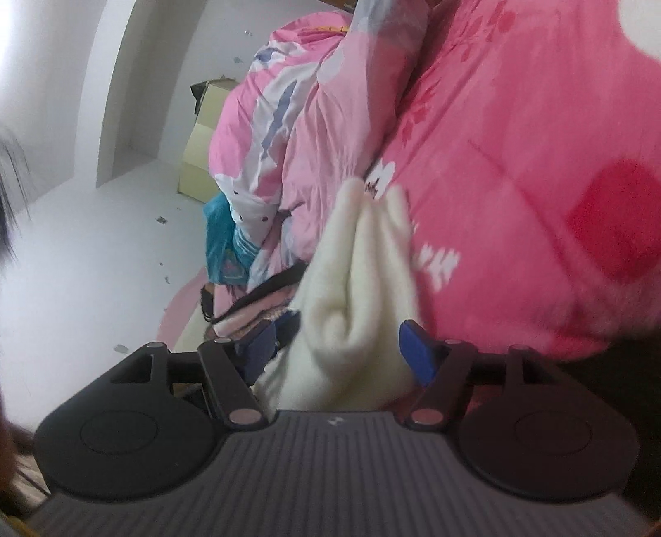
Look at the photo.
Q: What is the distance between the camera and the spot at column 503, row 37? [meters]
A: ~0.227 m
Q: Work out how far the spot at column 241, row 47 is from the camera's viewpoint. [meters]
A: ~2.267 m
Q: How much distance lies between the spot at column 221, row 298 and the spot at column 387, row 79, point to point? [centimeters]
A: ~113.0 cm
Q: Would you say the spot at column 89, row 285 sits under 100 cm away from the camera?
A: no
